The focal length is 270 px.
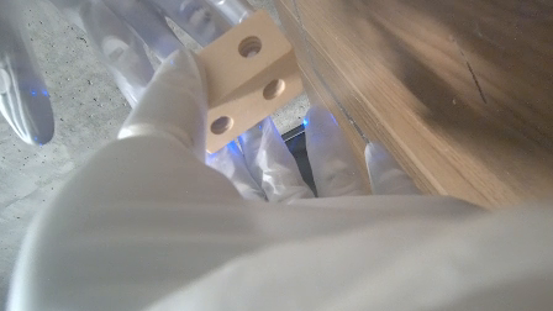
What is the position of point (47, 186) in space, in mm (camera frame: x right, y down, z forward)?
(-631, 84, 789)

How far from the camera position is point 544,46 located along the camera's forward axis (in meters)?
0.098

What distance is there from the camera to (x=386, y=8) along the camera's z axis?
194mm

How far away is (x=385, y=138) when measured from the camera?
30.9 centimetres

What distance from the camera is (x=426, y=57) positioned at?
0.172 meters

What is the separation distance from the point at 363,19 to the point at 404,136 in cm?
10.2

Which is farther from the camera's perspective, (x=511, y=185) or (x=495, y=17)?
(x=511, y=185)

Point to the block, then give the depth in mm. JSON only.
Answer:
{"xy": [246, 78], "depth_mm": 121}

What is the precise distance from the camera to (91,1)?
17.6 centimetres

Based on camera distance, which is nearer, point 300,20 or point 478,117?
point 478,117

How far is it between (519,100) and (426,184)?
0.474ft

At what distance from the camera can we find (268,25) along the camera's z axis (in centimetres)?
12.8

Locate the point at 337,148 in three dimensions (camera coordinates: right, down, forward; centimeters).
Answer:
(3.3, -0.3, 14.4)

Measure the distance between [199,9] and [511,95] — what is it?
0.186m

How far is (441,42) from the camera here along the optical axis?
15.2 cm

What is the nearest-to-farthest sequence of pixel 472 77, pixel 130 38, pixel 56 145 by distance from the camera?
pixel 472 77 → pixel 130 38 → pixel 56 145

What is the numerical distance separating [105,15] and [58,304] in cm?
17.5

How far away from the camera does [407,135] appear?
0.247 meters
